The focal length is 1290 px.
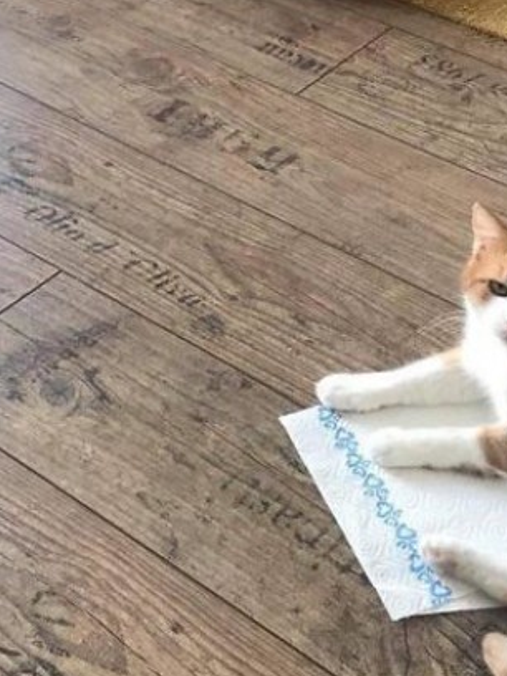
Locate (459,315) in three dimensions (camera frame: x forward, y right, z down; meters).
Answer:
(1.57, 0.25, -0.03)

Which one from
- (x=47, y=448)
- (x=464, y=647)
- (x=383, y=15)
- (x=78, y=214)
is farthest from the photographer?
(x=383, y=15)

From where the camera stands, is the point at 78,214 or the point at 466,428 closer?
the point at 466,428

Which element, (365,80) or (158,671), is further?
(365,80)

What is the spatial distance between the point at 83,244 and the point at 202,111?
331mm

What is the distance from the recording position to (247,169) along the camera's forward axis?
1814 mm

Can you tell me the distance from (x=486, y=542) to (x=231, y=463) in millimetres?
294

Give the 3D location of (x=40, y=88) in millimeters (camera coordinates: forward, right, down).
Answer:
(1995, -327, -385)

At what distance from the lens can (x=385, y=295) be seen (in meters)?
1.61

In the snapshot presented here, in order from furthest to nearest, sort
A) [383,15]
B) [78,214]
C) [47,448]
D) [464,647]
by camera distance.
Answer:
[383,15], [78,214], [47,448], [464,647]

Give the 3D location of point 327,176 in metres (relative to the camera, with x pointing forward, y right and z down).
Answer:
(1.79, 0.10, -0.23)

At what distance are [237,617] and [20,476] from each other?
1.01ft

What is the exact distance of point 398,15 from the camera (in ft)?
6.87

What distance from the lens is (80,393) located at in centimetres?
152

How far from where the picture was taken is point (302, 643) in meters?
1.25

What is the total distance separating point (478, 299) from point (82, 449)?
0.47 metres

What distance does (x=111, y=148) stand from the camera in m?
1.87

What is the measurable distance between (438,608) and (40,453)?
478mm

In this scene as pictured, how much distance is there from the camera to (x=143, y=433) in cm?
146

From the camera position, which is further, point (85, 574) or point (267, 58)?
point (267, 58)

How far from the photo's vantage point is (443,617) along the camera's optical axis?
4.14 ft

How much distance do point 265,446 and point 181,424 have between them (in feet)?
0.34

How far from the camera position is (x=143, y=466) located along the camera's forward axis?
4.68 ft
